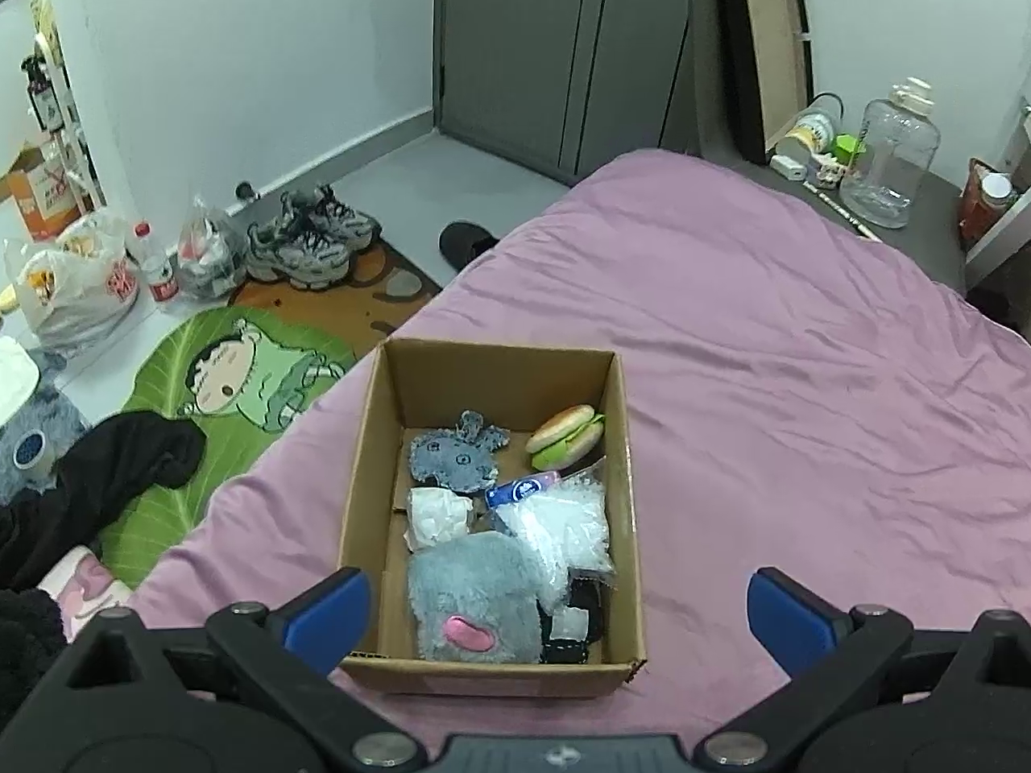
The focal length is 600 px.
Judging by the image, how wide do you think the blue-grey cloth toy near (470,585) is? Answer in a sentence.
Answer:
My estimate is 6.4 centimeters.
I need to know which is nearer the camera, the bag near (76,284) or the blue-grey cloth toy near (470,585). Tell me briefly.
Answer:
Should be the blue-grey cloth toy.
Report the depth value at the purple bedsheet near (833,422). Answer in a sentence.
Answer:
The camera is 47.3 centimeters from the purple bedsheet near (833,422).
